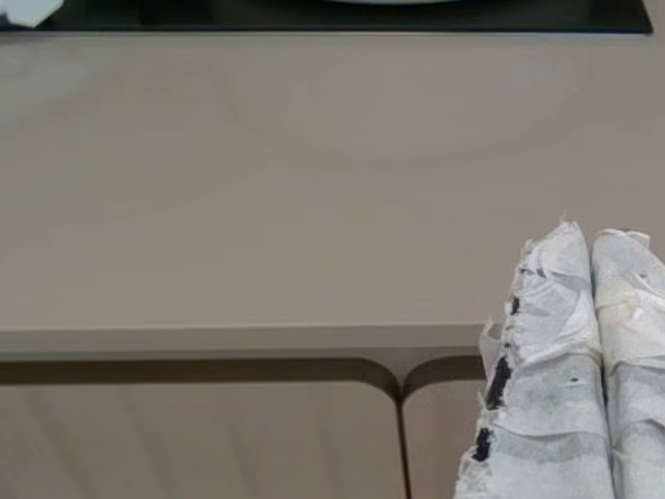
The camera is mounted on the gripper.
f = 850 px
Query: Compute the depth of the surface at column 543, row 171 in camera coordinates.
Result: approximately 434 mm
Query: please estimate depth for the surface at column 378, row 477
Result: approximately 410 mm
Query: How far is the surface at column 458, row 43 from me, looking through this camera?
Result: approximately 535 mm
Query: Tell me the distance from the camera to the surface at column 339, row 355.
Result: approximately 370 mm
